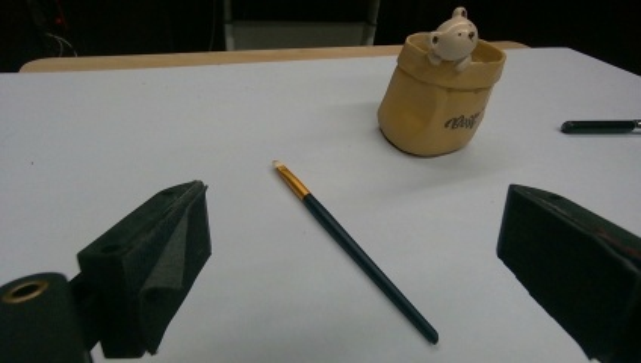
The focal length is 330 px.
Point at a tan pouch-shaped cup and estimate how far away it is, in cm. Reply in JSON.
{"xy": [437, 96], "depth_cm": 23.3}
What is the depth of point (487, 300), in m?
0.170
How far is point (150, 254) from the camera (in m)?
0.065
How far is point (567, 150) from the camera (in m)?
0.300
